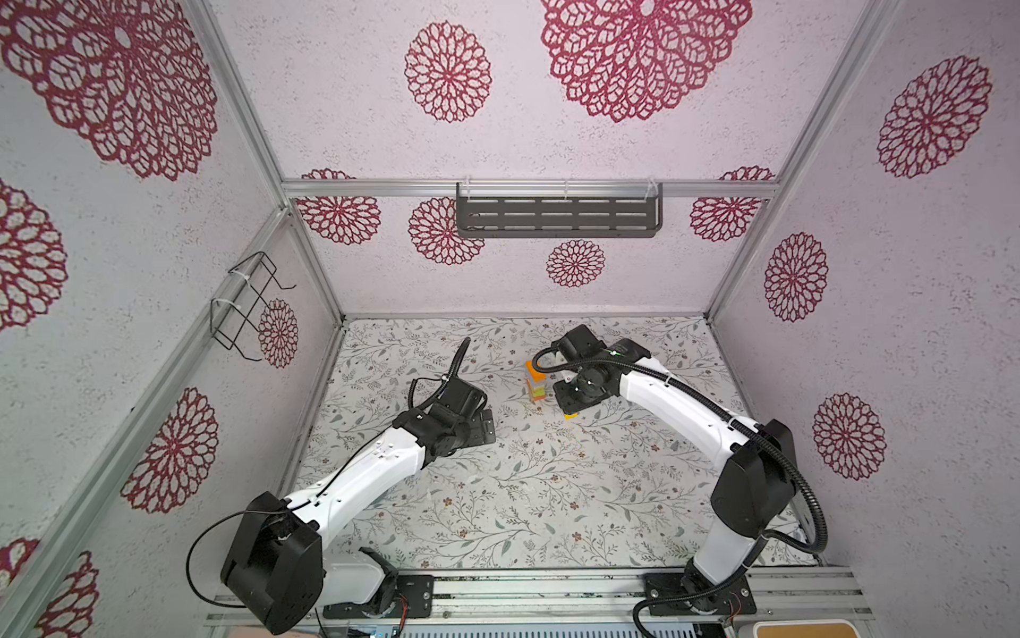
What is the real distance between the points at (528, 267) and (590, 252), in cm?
18.0
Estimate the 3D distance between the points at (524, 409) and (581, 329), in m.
0.400
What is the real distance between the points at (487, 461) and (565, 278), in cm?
59.0
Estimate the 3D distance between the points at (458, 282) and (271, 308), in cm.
49.1
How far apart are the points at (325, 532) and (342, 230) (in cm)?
83.9
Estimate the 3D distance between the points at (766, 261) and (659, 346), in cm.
34.5
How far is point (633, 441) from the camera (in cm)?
96.9
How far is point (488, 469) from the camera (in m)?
0.924
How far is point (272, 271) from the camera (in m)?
0.870
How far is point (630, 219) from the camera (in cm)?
96.0
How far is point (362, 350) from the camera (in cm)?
115.6
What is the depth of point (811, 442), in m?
0.885
